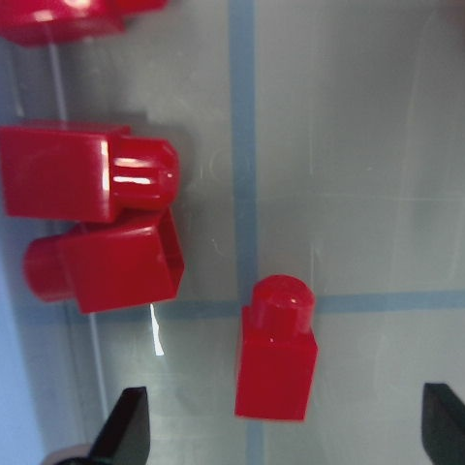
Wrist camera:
(1) distance gripper fingertips→the red block at (278, 349)? Tell me briefly.
Solution: Straight-line range from the fingertips to the red block at (278, 349): 2.2 centimetres.
